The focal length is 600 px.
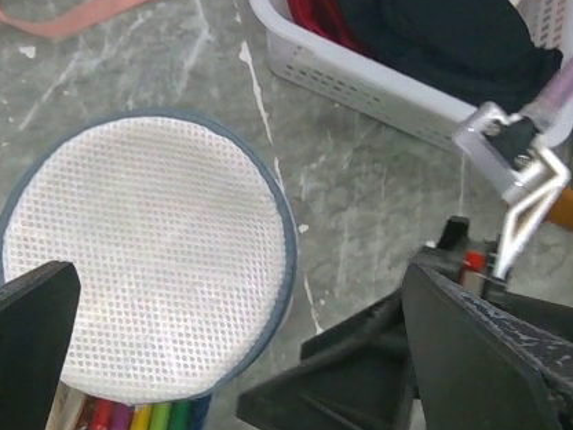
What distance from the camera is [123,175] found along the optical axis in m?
0.33

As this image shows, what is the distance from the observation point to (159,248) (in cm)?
32.9

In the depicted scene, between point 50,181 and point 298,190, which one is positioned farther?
point 298,190

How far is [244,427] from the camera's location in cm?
41.5

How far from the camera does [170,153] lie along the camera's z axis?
1.065 ft

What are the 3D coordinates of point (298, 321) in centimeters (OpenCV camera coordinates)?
(0.8, 8.0, 45.0)

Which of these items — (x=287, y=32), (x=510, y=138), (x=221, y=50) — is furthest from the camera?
(x=221, y=50)

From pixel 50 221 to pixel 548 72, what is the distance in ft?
1.29

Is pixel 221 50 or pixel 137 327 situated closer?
pixel 137 327

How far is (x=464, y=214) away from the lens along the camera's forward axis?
525mm

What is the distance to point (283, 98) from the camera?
1.678 ft

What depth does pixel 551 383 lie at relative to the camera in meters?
0.08

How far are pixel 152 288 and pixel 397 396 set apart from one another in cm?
15.0

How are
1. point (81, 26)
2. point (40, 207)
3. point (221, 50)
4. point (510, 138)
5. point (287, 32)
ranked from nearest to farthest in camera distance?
point (510, 138)
point (40, 207)
point (287, 32)
point (81, 26)
point (221, 50)

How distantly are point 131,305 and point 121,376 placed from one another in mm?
38

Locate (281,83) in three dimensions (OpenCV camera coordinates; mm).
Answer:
(-5, -114, 516)

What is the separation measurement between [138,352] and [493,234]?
1.109 feet

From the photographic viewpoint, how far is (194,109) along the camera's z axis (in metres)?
0.48

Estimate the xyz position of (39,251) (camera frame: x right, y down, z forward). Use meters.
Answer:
(-0.132, 0.019, 0.311)

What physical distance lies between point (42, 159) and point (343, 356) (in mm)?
201

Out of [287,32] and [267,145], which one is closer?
[287,32]

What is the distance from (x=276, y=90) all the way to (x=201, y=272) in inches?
9.19

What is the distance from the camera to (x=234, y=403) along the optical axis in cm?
41.9
